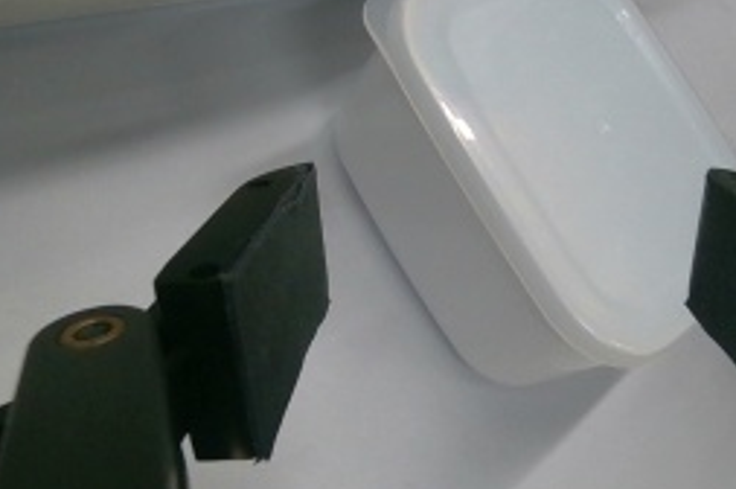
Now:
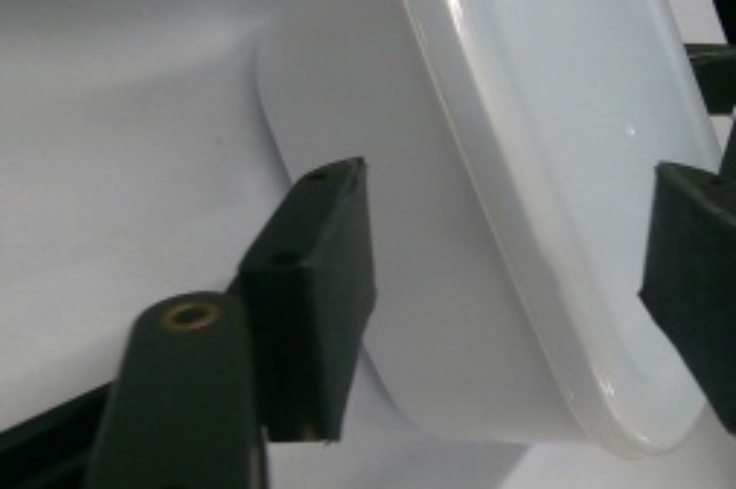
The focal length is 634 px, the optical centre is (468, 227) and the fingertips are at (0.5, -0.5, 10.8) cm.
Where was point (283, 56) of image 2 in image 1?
[349, 126]
